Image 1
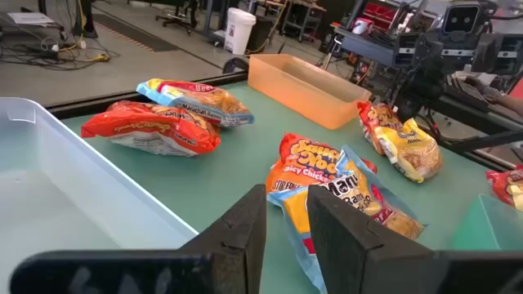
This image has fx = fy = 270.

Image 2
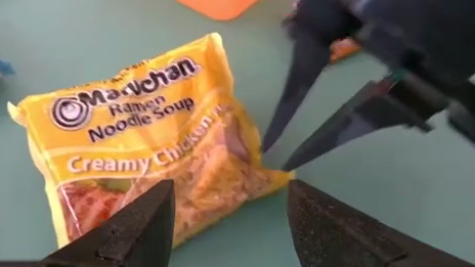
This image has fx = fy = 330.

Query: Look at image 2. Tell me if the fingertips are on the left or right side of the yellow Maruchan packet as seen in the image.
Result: right
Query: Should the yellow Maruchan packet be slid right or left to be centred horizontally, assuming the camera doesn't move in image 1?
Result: left
